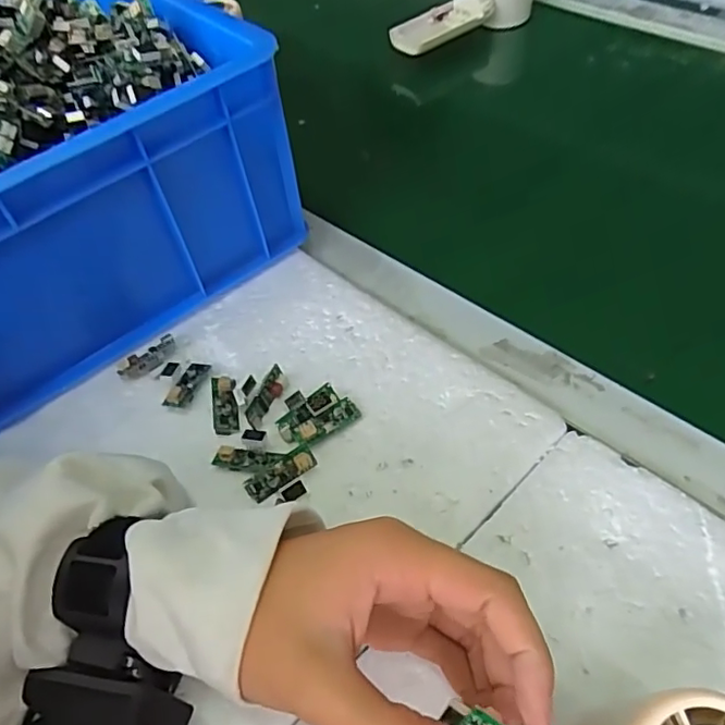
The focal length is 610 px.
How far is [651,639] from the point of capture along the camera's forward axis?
25.1 cm

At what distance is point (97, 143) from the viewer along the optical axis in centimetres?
30.5

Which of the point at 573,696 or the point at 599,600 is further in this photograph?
the point at 599,600

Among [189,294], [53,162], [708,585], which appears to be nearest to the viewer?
[708,585]

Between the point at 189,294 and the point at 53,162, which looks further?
the point at 189,294

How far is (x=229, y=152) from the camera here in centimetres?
37.1

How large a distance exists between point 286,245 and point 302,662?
0.31m

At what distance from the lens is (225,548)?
0.21 meters

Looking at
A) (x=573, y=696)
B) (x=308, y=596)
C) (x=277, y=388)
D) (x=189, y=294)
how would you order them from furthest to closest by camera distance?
1. (x=189, y=294)
2. (x=277, y=388)
3. (x=573, y=696)
4. (x=308, y=596)

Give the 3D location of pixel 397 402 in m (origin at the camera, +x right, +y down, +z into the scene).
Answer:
(0.020, 0.025, 0.344)

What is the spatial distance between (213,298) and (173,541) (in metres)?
0.22

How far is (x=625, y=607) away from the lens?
0.26 metres

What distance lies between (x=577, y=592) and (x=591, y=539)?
28 mm

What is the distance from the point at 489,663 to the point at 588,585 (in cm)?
8.9

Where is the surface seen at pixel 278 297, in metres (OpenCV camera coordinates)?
(-0.056, -0.040, 0.412)

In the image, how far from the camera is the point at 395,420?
337mm

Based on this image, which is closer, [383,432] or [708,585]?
[708,585]

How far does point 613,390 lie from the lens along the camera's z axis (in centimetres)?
35.2

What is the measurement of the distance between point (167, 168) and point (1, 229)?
0.296ft

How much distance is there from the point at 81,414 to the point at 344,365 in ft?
0.53

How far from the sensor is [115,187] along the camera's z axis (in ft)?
1.12

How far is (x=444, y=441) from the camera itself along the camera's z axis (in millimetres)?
325

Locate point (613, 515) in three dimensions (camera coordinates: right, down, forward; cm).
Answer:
(12.3, 7.7, 28.9)
